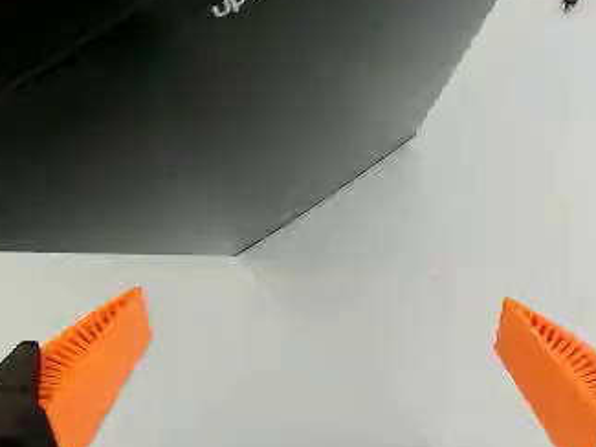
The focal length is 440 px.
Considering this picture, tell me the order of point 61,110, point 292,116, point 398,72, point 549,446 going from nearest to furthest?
point 61,110 < point 292,116 < point 398,72 < point 549,446

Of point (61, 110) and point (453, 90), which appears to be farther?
point (453, 90)

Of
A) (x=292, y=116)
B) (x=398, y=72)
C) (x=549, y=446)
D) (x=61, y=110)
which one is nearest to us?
(x=61, y=110)

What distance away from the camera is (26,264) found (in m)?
0.969

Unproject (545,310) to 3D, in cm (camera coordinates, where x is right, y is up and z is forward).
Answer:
(51.2, -18.1, 87.8)

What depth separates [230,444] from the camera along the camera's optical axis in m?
0.892

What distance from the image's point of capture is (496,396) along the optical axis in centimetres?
86.6

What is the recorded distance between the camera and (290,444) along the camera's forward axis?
88.7 centimetres

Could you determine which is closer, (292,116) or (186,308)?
(292,116)

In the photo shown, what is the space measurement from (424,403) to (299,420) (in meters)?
0.252

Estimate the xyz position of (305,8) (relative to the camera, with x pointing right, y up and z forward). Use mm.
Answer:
(4, 122, 246)

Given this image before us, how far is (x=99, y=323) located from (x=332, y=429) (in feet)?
2.722

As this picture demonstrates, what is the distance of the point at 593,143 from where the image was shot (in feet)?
2.971

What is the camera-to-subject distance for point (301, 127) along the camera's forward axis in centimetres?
42.7

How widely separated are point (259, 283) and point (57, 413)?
0.796 meters

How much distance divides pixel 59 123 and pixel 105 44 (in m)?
0.052

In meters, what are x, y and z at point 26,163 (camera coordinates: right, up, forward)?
(-0.137, 0.030, 0.231)

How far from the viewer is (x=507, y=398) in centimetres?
86.4

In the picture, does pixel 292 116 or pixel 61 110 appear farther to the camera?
pixel 292 116

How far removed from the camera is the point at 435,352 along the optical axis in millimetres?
884

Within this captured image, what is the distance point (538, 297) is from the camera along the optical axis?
88.2cm

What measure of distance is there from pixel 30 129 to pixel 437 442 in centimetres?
90.9
